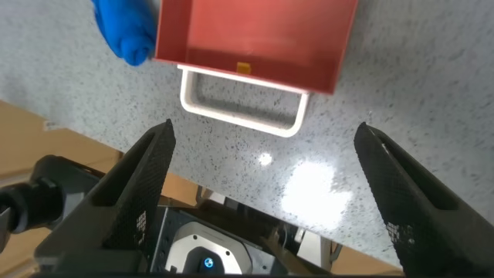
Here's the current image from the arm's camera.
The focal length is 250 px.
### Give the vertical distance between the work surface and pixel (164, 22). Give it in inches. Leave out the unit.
2.1

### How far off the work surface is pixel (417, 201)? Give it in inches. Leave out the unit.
8.3

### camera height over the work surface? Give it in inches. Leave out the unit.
11.7

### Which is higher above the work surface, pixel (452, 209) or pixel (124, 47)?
pixel (452, 209)

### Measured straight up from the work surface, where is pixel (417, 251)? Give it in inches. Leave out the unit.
8.4

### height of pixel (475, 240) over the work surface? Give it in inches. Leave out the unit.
8.7

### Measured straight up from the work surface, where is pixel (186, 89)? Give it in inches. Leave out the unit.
1.2

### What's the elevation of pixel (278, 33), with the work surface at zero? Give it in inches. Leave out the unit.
0.0

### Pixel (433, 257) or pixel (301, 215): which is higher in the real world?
pixel (433, 257)

